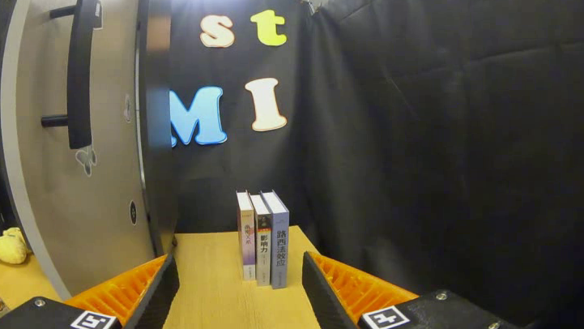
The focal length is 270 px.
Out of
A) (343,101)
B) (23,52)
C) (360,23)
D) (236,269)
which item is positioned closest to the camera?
(23,52)

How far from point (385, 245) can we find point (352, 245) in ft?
0.669

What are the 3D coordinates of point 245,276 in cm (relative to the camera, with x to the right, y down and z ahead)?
(-11.7, 36.5, 67.4)

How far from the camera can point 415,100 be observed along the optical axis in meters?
0.837

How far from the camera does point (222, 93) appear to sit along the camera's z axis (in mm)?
1246

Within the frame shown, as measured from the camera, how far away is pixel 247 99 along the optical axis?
1.290 m

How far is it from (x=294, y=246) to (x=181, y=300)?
1.443ft

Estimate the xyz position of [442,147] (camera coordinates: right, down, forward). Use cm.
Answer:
(49.6, -4.6, 75.0)

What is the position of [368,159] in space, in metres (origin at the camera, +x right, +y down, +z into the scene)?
(0.343, -0.021, 1.126)

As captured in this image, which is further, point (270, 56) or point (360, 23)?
point (270, 56)

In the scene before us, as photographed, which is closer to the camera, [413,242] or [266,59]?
[413,242]

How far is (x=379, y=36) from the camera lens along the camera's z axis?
93.1 centimetres

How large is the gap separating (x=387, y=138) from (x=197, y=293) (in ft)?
2.975

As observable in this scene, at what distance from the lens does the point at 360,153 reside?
1.170 metres

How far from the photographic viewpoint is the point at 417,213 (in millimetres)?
869

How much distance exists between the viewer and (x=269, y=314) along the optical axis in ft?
1.763

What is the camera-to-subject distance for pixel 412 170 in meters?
0.890

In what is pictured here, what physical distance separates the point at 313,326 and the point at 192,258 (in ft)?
1.543

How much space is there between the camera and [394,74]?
0.905 metres

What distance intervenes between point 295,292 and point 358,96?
95.9 centimetres

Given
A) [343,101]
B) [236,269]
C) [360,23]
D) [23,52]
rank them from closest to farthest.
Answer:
[23,52] < [236,269] < [360,23] < [343,101]

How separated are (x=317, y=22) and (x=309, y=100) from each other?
60.9 cm
